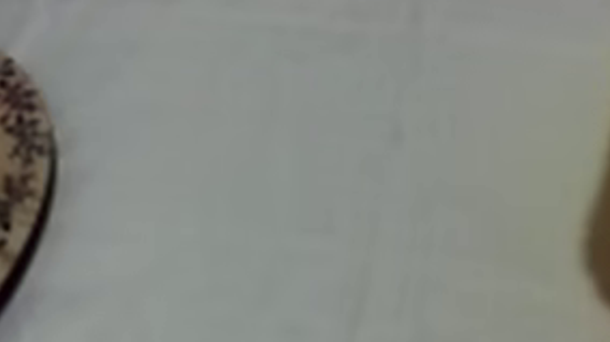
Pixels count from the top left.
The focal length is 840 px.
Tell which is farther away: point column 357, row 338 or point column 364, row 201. point column 364, row 201
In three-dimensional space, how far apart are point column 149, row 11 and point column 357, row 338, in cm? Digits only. 25.4
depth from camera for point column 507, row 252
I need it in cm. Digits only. 33.9
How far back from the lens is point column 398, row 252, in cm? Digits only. 34.0
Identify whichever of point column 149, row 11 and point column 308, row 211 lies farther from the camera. point column 149, row 11
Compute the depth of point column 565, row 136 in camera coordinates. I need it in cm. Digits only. 39.3
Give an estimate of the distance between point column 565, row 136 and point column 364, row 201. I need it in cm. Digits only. 11.0
